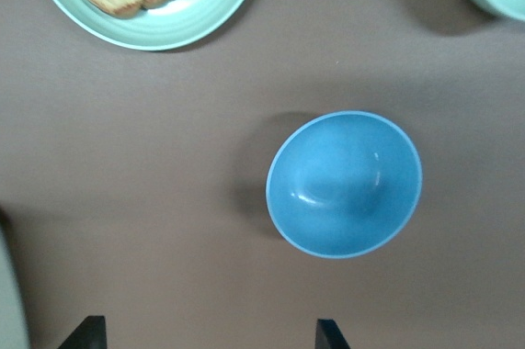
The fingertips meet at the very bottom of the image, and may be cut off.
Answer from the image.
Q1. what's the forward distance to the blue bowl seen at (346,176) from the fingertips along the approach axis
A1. 20.3 cm forward.

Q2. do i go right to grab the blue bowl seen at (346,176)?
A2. yes

